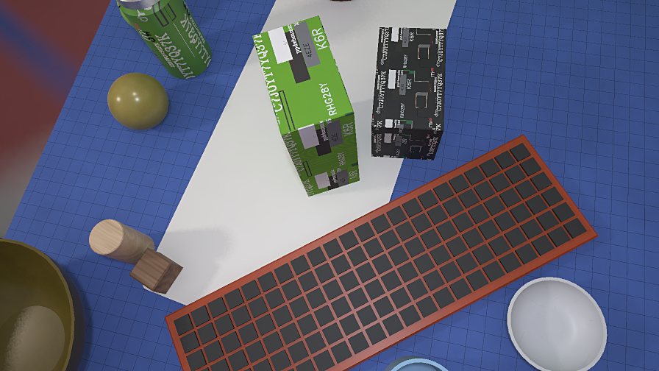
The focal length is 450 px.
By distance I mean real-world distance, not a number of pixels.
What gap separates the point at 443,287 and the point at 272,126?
26.8 centimetres

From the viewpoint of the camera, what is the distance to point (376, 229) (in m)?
0.472

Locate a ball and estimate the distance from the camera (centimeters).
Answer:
(137, 101), 50.1 centimeters

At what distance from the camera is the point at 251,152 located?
53.2cm

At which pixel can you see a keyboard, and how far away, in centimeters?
[387, 271], 45.9 centimeters

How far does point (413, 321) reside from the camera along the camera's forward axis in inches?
17.25

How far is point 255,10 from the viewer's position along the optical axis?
1.974 ft

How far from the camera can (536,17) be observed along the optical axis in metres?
0.558

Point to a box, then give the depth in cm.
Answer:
(310, 104), 36.1 cm

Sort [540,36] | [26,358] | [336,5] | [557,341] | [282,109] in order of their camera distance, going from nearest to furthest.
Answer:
[282,109] → [557,341] → [26,358] → [540,36] → [336,5]

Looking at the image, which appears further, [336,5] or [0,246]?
[336,5]

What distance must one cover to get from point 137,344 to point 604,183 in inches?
20.74

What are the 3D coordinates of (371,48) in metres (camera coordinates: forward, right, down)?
(0.564, 0.053, -0.171)

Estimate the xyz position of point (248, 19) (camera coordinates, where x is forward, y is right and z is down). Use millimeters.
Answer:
(598, -108, -221)

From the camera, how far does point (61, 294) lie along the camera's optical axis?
0.483 m

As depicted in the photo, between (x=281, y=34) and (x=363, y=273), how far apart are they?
0.244m

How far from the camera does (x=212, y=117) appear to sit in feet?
1.817

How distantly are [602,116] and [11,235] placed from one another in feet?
2.284

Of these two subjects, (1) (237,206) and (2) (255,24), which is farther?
(2) (255,24)

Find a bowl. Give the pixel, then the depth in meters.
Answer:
(557, 325), 0.437 meters

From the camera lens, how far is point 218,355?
1.458ft
